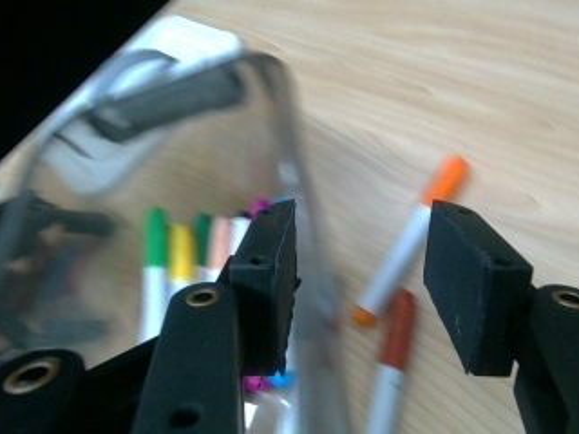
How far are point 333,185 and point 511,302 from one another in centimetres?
24.6

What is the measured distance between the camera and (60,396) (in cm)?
5.5

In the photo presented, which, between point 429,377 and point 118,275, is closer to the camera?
point 429,377

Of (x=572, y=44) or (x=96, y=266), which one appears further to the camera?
(x=96, y=266)

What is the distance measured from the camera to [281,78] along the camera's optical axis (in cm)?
19.7

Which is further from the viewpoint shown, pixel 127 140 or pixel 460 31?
pixel 460 31

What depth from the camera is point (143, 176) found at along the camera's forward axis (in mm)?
399

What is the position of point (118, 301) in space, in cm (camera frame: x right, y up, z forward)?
(-14.0, -6.9, 33.6)

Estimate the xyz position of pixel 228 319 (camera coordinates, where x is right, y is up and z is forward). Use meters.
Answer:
(-0.010, -0.017, 0.065)

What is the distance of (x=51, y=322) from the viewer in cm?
31.3

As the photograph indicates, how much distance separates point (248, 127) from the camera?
1.241 feet

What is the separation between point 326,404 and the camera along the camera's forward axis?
237 millimetres

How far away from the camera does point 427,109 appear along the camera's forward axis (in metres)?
0.313

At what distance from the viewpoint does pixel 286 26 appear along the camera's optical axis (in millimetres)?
435

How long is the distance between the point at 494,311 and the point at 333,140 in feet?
0.909

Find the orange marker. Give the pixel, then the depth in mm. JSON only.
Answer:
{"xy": [409, 239], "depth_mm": 253}

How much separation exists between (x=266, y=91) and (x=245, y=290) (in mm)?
168

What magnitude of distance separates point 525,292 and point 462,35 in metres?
0.342
